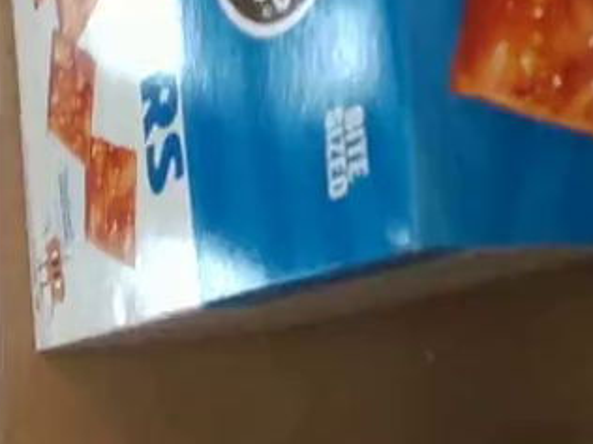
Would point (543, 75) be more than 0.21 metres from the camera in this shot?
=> No.
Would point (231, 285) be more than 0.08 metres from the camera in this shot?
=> Yes.
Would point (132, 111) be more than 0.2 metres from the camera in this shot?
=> Yes.
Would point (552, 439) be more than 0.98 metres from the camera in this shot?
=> No.
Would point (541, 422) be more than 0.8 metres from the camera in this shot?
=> No.
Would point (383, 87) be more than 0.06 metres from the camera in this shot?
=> Yes.
